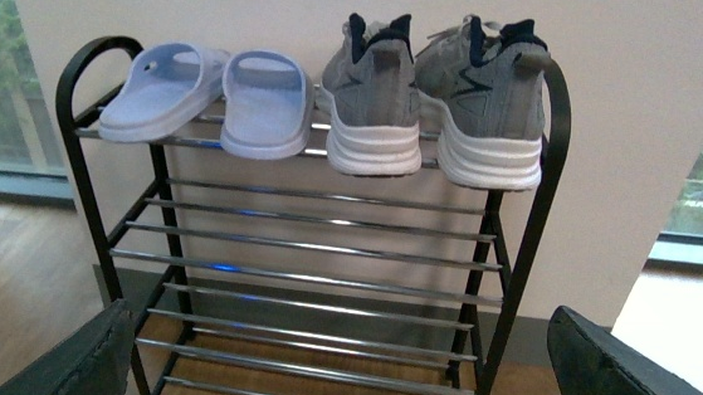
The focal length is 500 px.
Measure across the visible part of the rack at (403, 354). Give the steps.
True size ≈ 47.8 cm
Edge pixels: (94, 245), (530, 270)
Apparent size = √((530 − 94)² + (270 − 245)²) = 437 px
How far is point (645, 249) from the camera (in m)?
0.650
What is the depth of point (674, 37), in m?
0.521
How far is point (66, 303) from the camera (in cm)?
106.8
